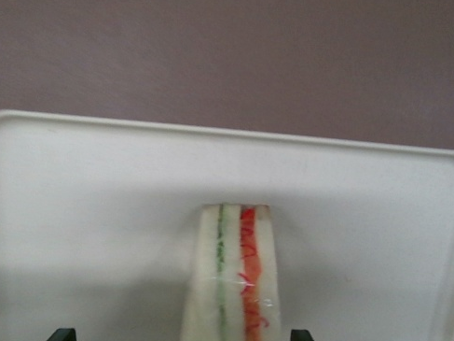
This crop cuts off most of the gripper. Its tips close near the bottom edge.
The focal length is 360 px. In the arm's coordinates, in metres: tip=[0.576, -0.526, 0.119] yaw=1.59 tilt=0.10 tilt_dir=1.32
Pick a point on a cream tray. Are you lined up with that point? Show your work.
Cream tray: at (80, 223)
Where the gripper would land: (181, 259)
Offset right in the picture ≈ -0.071 m
Offset up in the picture ≈ 0.030 m
Picture right, in the arm's axes = (cos(yaw), sin(yaw)) = (cos(1.59), sin(1.59)) = (-0.019, 1.000)
Picture up, in the arm's axes = (-sin(yaw), cos(yaw)) = (-1.000, -0.019)
Move = offset right * picture right + offset up * picture up = -0.071 * (-0.019, 1.000) + 0.030 * (-1.000, -0.019) = (-0.029, -0.072) m
New position = tip + move = (0.576, -0.526) + (-0.029, -0.072) = (0.547, -0.598) m
Distance to move = sqrt((-0.029)^2 + (-0.072)^2) = 0.078 m
Lined up (within 0.02 m)? 0.078 >= 0.02, so no
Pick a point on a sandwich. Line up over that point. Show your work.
Sandwich: at (235, 315)
Where the gripper would land: (181, 259)
Offset right in the picture ≈ 0.031 m
Offset up in the picture ≈ -0.016 m
Picture right, in the arm's axes = (cos(yaw), sin(yaw)) = (cos(1.59), sin(1.59)) = (-0.019, 1.000)
Picture up, in the arm's axes = (-sin(yaw), cos(yaw)) = (-1.000, -0.019)
Move = offset right * picture right + offset up * picture up = 0.031 * (-0.019, 1.000) + (-0.016) * (-1.000, -0.019) = (0.015, 0.031) m
New position = tip + move = (0.576, -0.526) + (0.015, 0.031) = (0.591, -0.495) m
Distance to move = sqrt(0.015^2 + 0.031^2) = 0.034 m
Lined up to begin with (within 0.02 m)? 0.034 >= 0.02, so no
